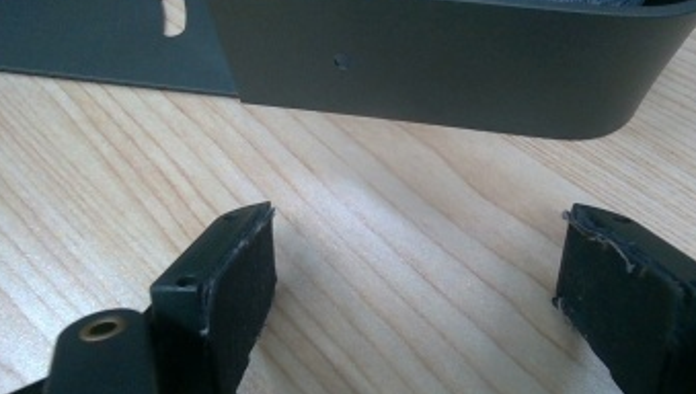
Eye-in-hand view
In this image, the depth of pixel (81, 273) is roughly 0.112 m.
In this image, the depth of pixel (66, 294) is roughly 0.110 m.
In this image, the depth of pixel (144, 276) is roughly 0.111 m.
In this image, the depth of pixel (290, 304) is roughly 0.105 m.
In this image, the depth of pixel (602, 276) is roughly 0.072 m.
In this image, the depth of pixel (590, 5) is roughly 0.093 m.
